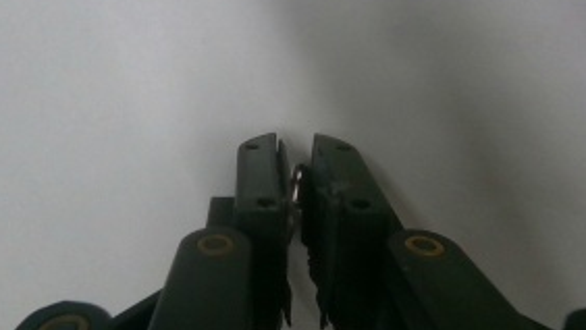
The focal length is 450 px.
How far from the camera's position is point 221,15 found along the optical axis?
11.3 cm

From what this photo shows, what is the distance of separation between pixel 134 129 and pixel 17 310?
0.055m

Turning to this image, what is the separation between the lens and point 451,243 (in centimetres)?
7.5

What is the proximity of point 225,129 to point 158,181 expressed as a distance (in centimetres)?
2.1

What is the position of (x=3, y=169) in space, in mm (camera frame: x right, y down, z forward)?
(-74, 1, 109)

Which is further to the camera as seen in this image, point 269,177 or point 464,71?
point 464,71

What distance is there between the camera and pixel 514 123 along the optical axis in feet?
0.386

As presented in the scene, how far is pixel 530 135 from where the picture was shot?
0.387 feet

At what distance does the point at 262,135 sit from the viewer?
113 millimetres

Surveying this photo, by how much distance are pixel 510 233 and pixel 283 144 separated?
0.197 ft

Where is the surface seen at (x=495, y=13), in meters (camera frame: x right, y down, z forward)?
(0.051, -0.038, 0.118)

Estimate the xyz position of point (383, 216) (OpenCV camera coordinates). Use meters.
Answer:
(0.014, 0.008, 0.074)

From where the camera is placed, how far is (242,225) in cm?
7.7

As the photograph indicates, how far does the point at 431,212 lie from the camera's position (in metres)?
0.116

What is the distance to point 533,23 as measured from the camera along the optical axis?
0.388 ft

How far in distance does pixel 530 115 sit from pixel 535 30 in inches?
0.85

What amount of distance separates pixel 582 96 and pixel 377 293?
0.267 ft

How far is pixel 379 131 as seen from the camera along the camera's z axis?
0.379 feet

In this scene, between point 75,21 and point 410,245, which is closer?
point 410,245

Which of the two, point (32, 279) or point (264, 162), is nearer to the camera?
point (264, 162)

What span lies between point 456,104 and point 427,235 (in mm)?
52
